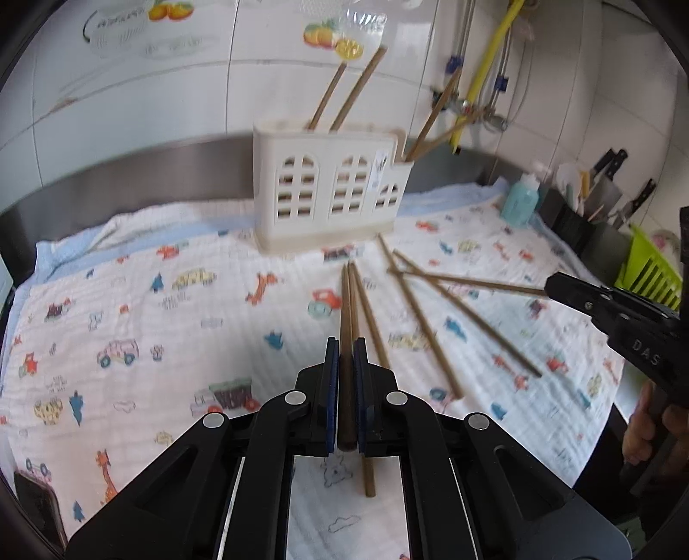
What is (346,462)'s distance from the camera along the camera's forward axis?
14.9cm

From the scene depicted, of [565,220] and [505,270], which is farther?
[565,220]

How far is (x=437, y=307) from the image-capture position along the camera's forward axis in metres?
0.28

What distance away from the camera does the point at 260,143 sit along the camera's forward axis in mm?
214

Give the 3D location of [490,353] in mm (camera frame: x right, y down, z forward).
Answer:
(147, 76, 237)

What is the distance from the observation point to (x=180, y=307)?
0.22 m

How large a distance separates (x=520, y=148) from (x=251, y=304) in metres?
0.70

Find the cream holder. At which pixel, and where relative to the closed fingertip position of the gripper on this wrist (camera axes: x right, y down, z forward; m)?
[329,193], offset (-0.019, -0.126, 0.144)

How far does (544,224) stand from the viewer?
50.8cm

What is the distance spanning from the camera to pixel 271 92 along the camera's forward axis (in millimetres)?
298

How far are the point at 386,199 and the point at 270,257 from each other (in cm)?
16.0

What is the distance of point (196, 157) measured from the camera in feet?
0.94

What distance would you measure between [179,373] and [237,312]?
8.0 cm

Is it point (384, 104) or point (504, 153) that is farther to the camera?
point (504, 153)

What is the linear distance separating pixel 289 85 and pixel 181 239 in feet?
0.86

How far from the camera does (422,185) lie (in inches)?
20.32

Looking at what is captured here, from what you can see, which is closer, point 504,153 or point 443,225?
point 443,225

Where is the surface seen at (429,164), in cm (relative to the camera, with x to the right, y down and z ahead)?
(16.9, -23.2, 48.8)
